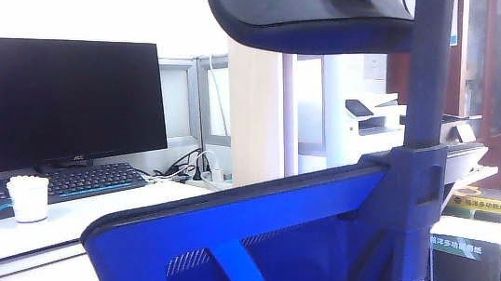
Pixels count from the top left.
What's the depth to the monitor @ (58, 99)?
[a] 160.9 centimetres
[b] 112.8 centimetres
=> [b]
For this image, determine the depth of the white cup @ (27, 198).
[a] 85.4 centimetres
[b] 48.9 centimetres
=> [a]
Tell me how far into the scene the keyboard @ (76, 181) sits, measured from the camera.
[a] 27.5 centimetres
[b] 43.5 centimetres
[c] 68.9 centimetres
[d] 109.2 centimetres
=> [d]
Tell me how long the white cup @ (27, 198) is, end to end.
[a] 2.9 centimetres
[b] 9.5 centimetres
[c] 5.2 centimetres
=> [b]
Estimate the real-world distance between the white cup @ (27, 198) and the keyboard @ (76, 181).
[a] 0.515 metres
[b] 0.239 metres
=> [b]
